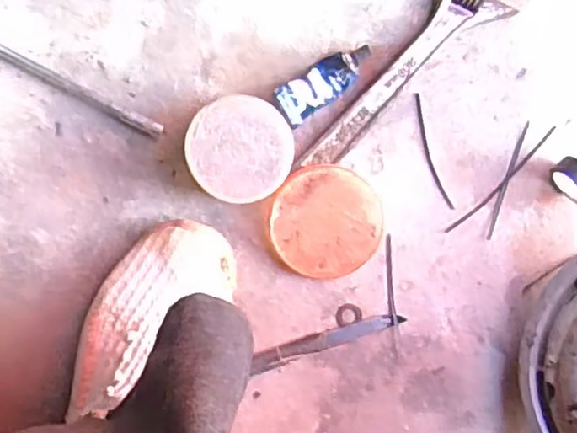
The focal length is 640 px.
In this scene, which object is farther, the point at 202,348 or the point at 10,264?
the point at 10,264

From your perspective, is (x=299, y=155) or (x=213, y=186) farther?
(x=299, y=155)

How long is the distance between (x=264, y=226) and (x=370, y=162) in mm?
111

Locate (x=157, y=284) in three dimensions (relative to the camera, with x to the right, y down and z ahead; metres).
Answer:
(-0.106, 0.055, 0.523)

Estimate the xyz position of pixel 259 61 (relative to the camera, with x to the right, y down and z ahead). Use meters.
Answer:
(-0.024, -0.132, 0.558)

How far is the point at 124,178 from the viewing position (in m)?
0.562

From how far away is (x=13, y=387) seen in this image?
0.572 metres

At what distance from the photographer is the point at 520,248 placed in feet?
1.944

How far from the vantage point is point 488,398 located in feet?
1.977

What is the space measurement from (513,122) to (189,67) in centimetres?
29.1

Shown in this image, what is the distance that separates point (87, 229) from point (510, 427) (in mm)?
430

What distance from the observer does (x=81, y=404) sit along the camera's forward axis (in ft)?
1.675

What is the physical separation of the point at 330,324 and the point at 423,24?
0.278 meters

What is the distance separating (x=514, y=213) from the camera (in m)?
0.585

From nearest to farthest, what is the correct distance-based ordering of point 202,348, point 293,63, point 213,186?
point 202,348, point 213,186, point 293,63

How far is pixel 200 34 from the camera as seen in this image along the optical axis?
0.554 metres

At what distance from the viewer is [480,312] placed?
1.951 feet

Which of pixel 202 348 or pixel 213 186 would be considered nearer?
pixel 202 348

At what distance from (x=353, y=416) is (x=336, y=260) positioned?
0.152 meters

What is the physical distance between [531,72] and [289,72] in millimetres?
217

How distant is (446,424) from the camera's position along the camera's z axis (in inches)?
23.77

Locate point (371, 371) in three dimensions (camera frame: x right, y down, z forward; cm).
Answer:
(7.8, 14.4, 59.4)

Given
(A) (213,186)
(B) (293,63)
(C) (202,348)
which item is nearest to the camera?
(C) (202,348)
